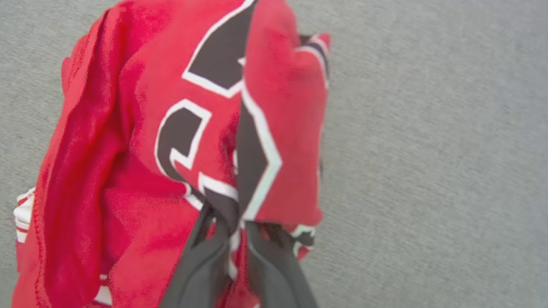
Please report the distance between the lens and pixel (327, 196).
~9.1 in

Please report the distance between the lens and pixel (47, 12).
~9.2 in

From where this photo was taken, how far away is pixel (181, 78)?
~4.9 in

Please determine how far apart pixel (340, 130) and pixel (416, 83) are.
~2.6 in

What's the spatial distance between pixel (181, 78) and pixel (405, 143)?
~6.9 in

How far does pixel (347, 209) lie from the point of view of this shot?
~9.1 in

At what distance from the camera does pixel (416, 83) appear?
~10.1 in

